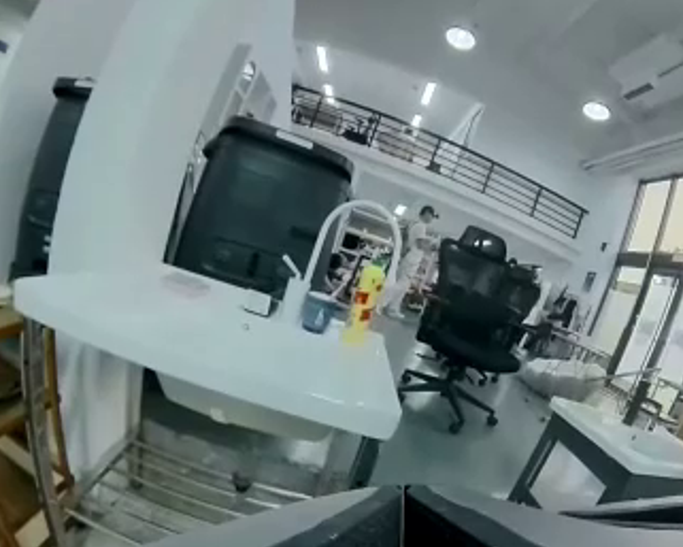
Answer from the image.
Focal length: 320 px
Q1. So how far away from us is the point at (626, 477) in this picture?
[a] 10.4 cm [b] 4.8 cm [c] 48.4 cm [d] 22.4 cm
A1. c

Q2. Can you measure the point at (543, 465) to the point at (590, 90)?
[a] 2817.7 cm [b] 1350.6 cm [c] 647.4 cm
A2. c

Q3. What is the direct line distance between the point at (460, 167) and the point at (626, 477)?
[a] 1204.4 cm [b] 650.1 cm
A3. b

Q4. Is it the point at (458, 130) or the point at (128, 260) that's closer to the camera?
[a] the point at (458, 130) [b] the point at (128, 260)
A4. b

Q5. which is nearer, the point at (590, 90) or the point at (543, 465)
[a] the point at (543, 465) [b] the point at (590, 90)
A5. a

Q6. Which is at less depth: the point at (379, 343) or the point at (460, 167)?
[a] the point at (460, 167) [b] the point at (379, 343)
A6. b

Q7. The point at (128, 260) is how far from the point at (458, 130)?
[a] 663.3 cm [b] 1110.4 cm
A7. a

